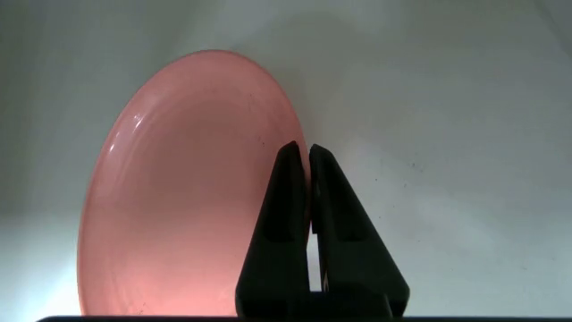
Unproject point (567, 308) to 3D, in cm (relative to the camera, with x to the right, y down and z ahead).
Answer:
(11.3, 5.8, 11.6)

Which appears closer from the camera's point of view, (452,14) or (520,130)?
(520,130)

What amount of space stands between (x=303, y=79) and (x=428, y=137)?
0.087 m

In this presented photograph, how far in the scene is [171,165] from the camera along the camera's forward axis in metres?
0.167

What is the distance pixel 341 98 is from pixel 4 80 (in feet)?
1.064

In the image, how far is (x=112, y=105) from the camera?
0.756 feet

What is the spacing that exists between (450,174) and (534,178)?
0.036m

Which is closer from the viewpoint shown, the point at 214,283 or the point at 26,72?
the point at 214,283

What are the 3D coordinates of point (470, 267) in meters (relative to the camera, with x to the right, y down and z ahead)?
(0.083, 0.047, 0.128)

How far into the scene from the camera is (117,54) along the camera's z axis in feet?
0.847

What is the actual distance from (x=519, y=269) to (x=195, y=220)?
0.508 ft

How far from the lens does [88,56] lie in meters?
0.265

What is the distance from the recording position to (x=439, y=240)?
13.5cm

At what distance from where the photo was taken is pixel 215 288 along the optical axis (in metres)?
0.147

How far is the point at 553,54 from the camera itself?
162 millimetres

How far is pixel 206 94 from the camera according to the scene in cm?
15.2

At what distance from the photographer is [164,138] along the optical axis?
0.550 ft

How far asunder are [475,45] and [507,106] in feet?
0.157

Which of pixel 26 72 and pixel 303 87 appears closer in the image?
pixel 303 87

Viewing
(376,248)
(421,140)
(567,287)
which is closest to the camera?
(376,248)

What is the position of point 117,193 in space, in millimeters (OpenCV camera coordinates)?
(-100, 19, 173)

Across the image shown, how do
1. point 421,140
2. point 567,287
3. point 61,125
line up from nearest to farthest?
point 567,287
point 421,140
point 61,125
